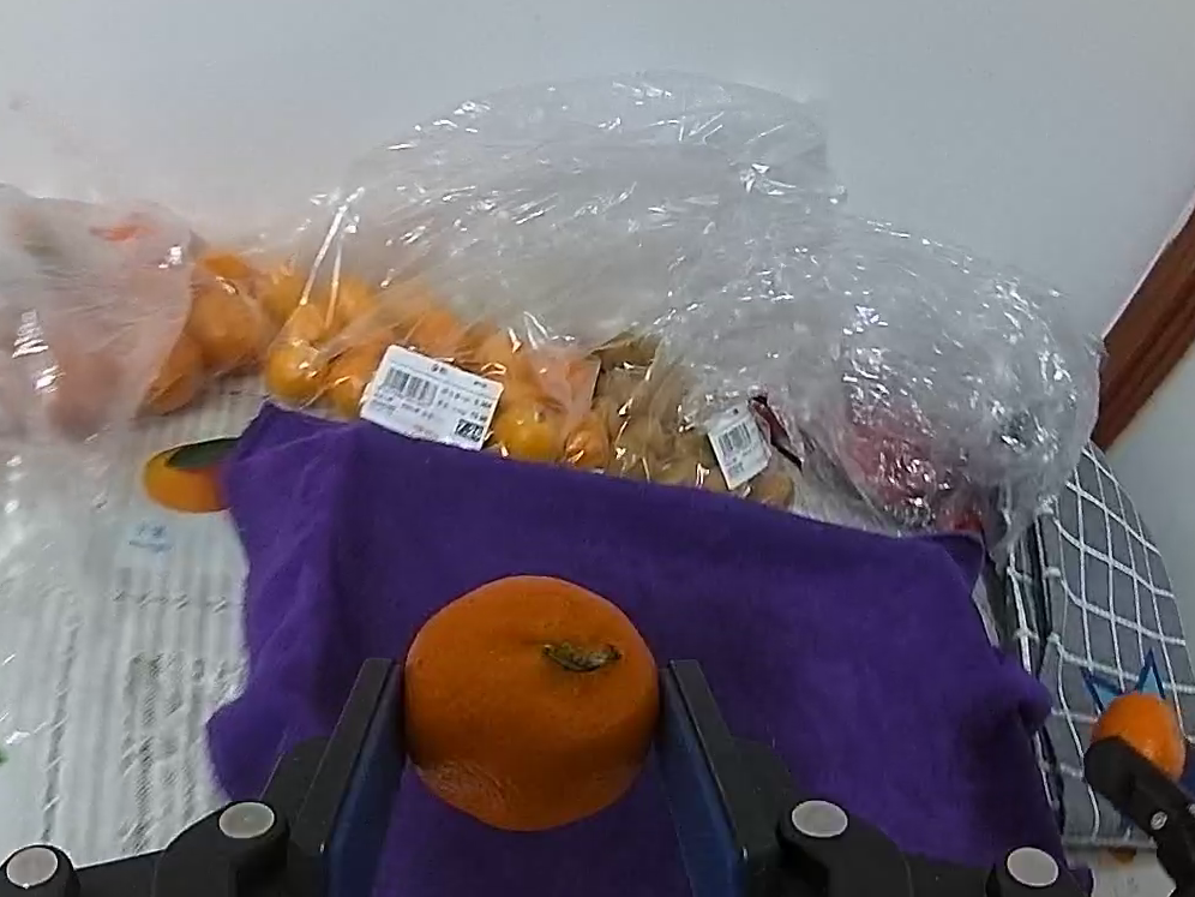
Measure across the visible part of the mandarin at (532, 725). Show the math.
Actual size ≈ 4.2 cm
Opposite edges: (532, 576), (532, 832)
Apparent size = 832 - 576 = 256 px
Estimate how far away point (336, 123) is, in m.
0.33
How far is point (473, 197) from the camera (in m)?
0.33
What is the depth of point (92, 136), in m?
0.30
